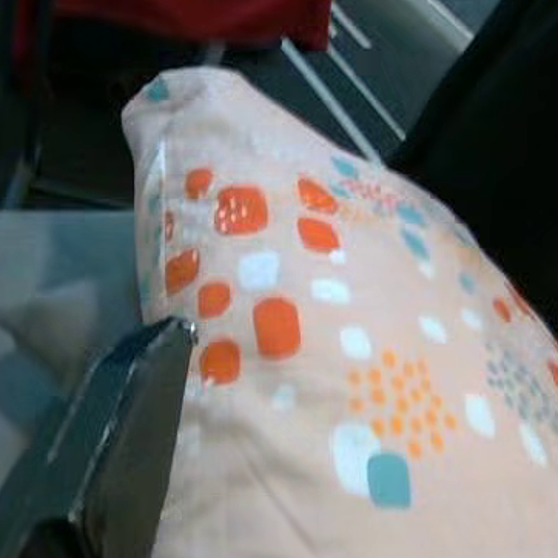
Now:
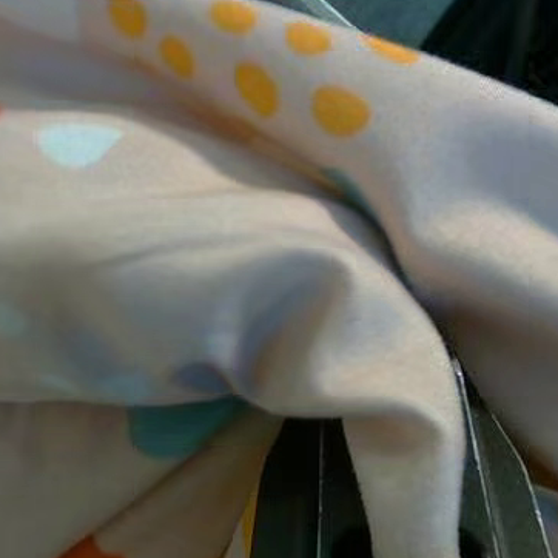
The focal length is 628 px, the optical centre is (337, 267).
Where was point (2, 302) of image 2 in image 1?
out of view
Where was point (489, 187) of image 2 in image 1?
out of view
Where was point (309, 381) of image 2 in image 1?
out of view
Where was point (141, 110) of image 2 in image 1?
out of view
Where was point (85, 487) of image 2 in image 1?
out of view
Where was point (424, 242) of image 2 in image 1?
out of view
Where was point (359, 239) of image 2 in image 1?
out of view
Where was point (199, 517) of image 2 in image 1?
out of view
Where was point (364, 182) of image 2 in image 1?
out of view
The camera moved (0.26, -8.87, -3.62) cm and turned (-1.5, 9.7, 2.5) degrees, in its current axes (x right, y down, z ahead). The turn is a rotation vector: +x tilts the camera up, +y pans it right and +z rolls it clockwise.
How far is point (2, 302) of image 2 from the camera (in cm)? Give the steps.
Match in image 1: out of view, so can't triangulate
Estimated depth ~ 7.3 cm
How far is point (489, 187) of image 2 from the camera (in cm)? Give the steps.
Match in image 1: out of view, so can't triangulate
Estimated depth ~ 7.8 cm
